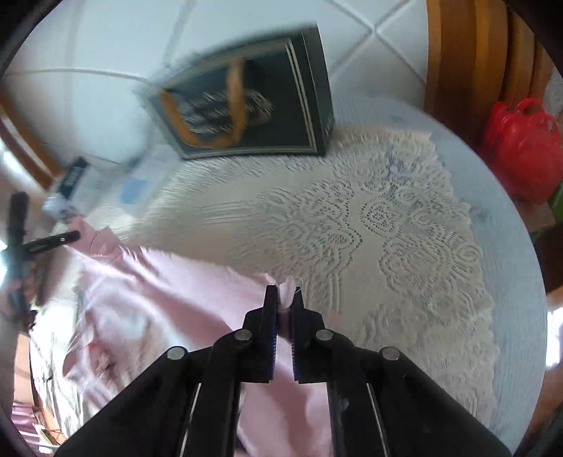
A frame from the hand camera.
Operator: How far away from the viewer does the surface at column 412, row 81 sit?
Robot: I'd estimate 373 millimeters.
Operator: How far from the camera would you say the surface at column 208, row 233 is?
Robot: That's 271 millimeters.
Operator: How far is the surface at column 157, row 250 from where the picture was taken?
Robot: The camera is 285 millimeters from the surface at column 157, row 250.
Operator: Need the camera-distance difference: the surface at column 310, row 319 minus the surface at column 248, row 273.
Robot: My estimate is -136 millimeters.
